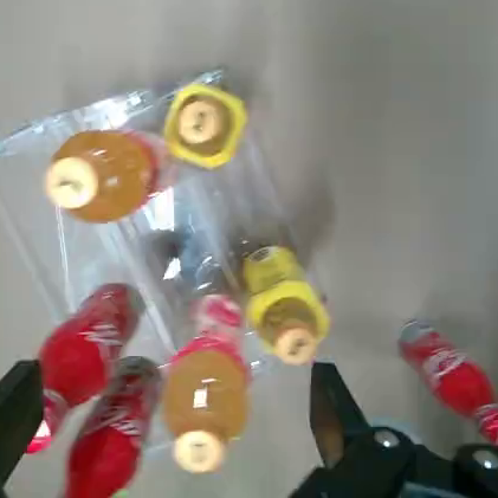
the bottle at 453,376 horizontal side vs hand: Right
jaw tips to the bottle at 453,376 forward along the gripper's axis: 10.9 inches
wrist image vertical delta from the gripper's centerline to the bottle at 453,376: Down by 5.4 inches
